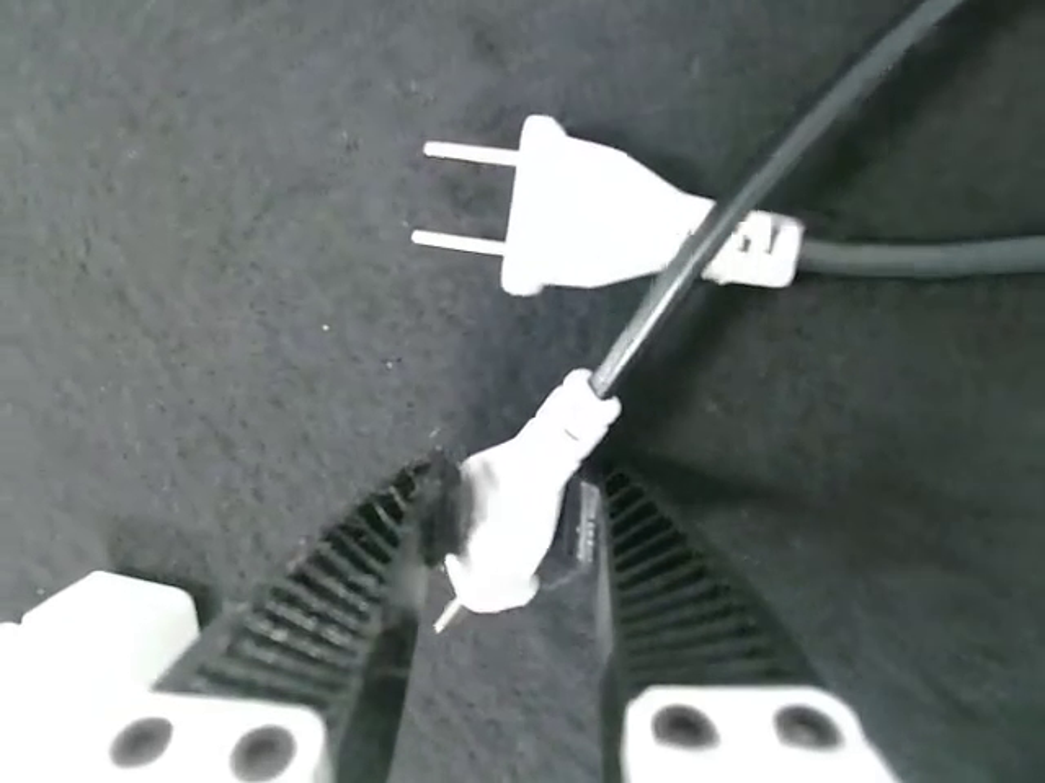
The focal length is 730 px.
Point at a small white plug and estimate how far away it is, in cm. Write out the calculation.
Position in the image: (516, 480)
Edges: (463, 477), (557, 520)
Size in the image = √((557 − 463)² + (520 − 477)²) = 103 px
Actual size ≈ 1.7 cm
Depth = focal length × actual size ÷ size in the image = 730 × 1.7 ÷ 103 = 12.0 cm
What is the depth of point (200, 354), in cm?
13.6
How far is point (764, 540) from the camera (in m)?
0.109
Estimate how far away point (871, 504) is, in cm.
10.2
